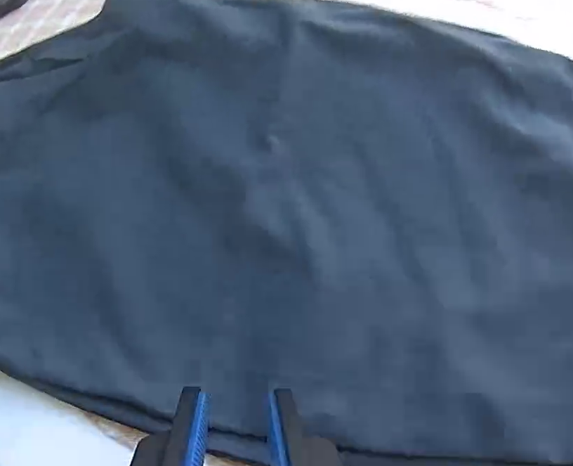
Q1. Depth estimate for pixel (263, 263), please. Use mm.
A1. 201 millimetres.

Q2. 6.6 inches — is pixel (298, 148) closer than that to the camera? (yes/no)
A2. No.

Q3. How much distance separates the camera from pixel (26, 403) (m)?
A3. 0.210 metres.

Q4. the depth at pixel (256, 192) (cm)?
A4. 21.4 centimetres.

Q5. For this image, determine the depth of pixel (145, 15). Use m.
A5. 0.271 metres.

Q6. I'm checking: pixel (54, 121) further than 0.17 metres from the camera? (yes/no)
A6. Yes.

